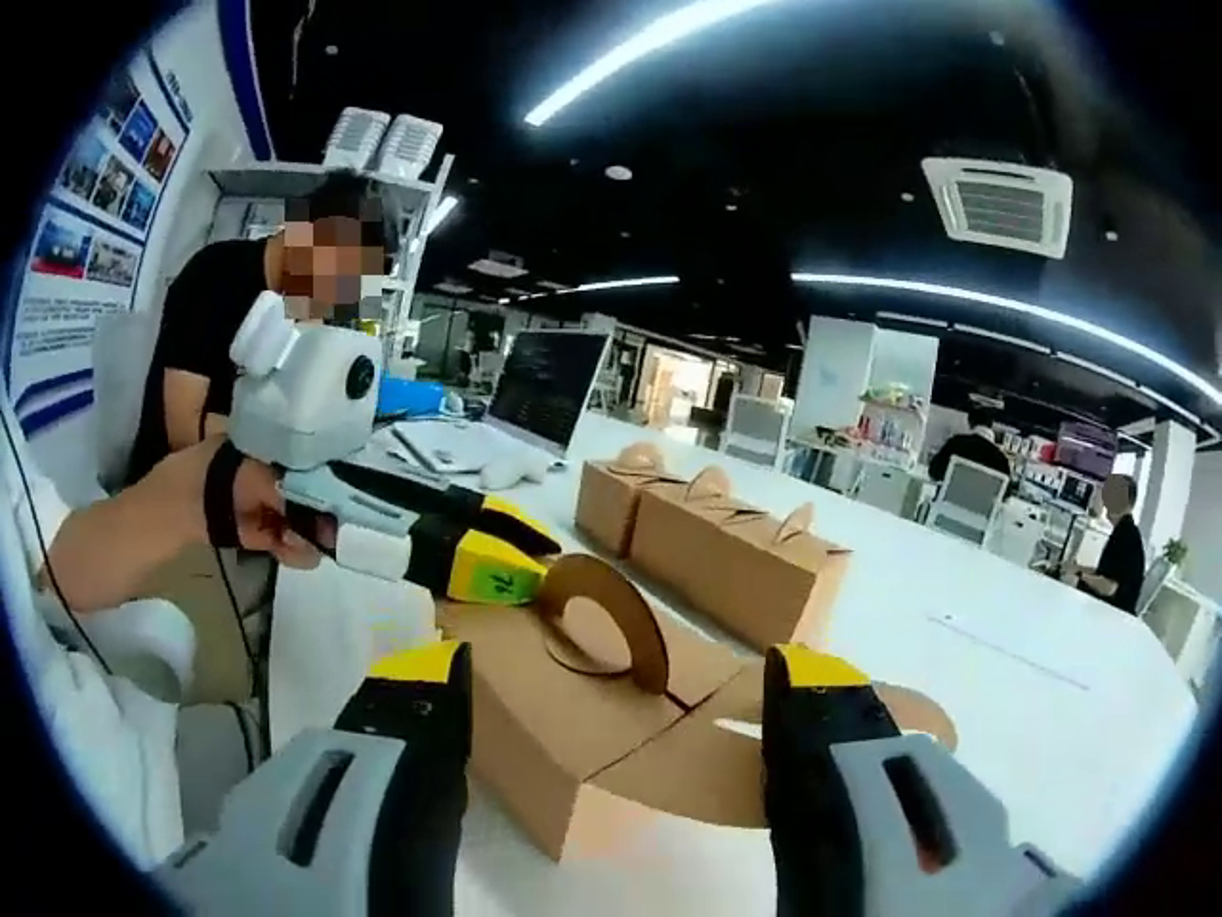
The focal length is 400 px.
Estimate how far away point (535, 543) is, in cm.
21.4
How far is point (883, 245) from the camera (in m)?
2.526
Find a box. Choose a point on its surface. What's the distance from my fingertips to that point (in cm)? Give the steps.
Where the fingertips would meet: pixel (651, 625), depth: about 12.8 cm
Box: pixel (613, 486), depth: about 42.4 cm
Forward = object depth - fingertip depth = 42.4 - 12.8 = 29.6 cm
Right of the fingertips: about -1.6 cm
Down from the fingertips: about -2.9 cm
Total distance = sqrt(forward^2 + right^2 + down^2) = sqrt(29.6^2 + (-1.6)^2 + (-2.9)^2) = 29.8 cm
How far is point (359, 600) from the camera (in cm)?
24.4
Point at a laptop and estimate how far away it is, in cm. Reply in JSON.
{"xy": [548, 373], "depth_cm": 80.5}
